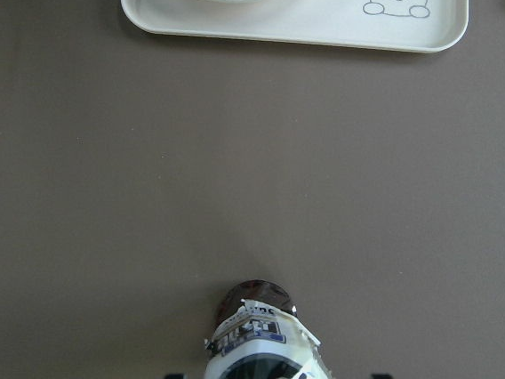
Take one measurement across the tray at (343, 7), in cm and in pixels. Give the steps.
Actual span ≈ 31.1 cm
Edge pixels: (121, 2), (468, 2)
Span in pixels = 468 - 121 = 347 px
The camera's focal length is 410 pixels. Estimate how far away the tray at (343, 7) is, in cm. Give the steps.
Distance from the camera = focal length · actual span / span in pixels = 410 · 31.1 / 347 = 36.7 cm
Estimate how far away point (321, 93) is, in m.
0.365
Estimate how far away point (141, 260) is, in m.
0.349
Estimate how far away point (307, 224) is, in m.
0.351
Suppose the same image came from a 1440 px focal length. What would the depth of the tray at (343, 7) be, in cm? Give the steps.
Distance from the camera = focal length · actual span / span in pixels = 1440 · 31.1 / 347 = 129.1 cm
